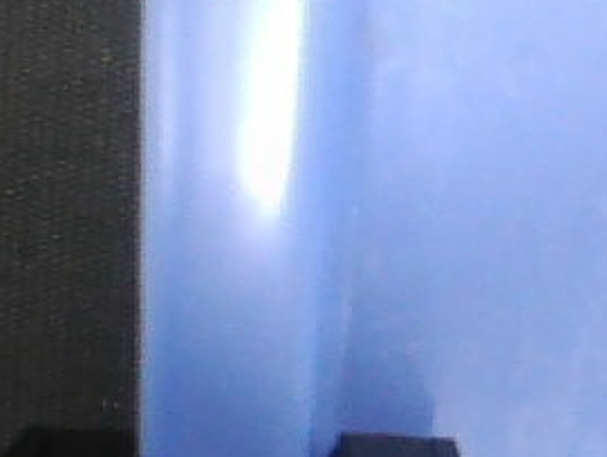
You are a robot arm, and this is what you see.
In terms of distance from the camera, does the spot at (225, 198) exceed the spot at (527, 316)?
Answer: no
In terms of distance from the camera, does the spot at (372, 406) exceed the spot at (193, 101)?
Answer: yes
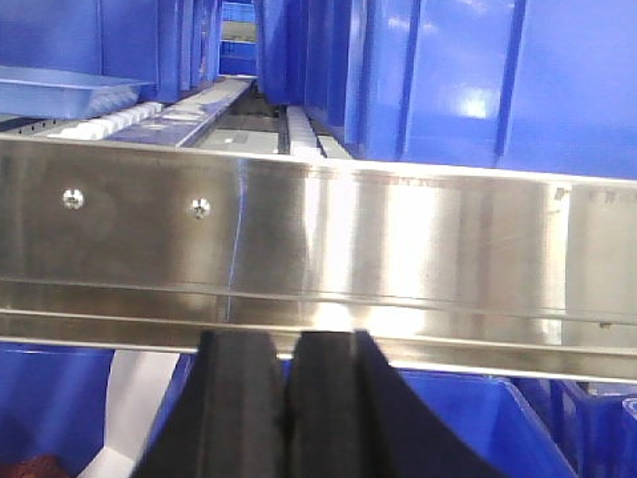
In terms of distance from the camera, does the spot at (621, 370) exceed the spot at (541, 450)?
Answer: no
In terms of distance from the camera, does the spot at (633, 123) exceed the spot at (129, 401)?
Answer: no
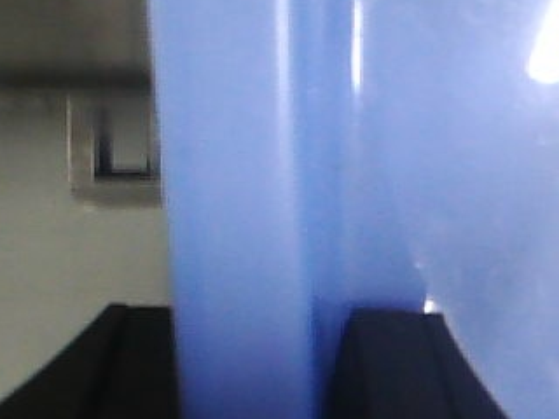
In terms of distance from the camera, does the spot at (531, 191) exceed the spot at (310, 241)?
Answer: yes
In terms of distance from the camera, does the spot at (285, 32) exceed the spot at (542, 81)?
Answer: no
